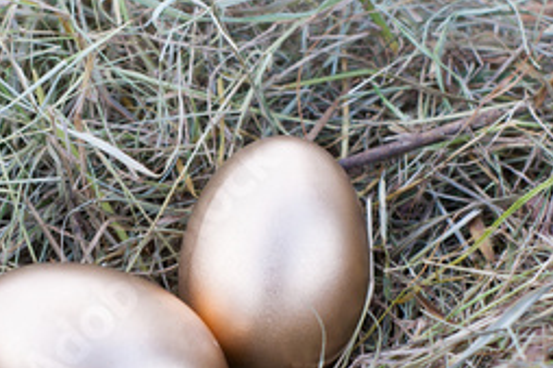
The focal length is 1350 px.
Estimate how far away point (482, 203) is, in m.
0.30
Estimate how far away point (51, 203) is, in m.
0.31
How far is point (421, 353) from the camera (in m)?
0.28
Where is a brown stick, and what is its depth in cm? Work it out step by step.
Position in the image: (419, 140)
Endpoints: (342, 166), (514, 109)
Span in pixels = sqrt((514 - 342)^2 + (166 - 109)^2) = 181 px
Physical span ≈ 4.0 cm
Distance from the camera = focal length * physical span / span in pixels = 1350 * 4.0 / 181 = 29.8 cm
